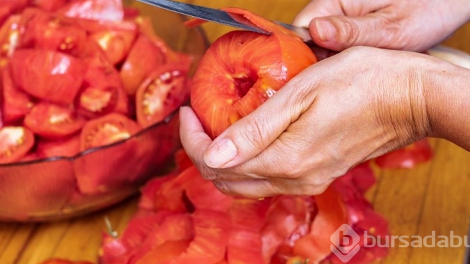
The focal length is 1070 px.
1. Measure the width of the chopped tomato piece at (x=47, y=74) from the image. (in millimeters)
33 mm
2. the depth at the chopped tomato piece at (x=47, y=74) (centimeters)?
72.1 cm
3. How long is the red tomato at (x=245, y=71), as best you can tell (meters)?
0.076 m
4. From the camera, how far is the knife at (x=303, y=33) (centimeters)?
69.7 cm
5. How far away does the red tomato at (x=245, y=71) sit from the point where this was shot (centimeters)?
64.7 cm
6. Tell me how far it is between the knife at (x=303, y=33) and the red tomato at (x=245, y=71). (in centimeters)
6.8 cm
